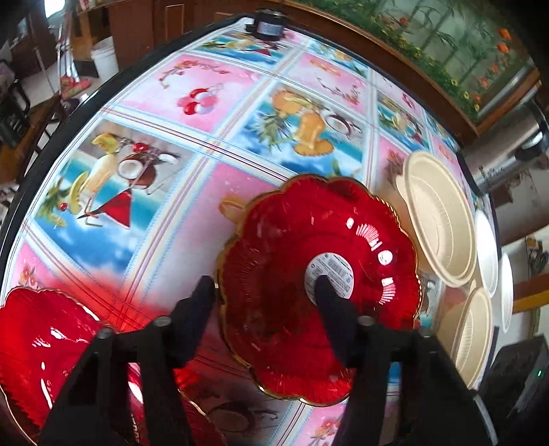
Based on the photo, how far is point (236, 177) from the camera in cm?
16.2

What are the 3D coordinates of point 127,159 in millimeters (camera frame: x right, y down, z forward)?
(-116, -56, 147)

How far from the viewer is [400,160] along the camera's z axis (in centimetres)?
22.5

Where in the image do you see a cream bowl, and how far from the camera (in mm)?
(436,216), 212 mm

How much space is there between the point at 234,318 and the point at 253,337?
19 mm

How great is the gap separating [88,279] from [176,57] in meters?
0.29

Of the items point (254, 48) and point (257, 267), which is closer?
point (257, 267)

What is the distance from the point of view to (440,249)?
0.20m

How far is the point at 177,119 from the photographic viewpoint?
0.17 m

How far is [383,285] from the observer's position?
0.498 feet

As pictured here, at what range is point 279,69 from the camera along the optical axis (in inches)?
9.14

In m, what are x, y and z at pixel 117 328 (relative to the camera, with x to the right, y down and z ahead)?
(-0.100, 0.071, 0.106)

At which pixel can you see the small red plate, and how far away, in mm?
[309, 274], 149 mm

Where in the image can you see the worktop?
(206, 192)

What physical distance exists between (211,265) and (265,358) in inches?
2.74

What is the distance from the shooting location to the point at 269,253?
138 millimetres

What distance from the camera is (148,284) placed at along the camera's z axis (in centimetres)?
12.3

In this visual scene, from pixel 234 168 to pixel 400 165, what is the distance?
0.21m

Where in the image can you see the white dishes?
[487,254]

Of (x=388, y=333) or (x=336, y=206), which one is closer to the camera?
(x=388, y=333)

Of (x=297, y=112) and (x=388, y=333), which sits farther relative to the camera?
(x=297, y=112)
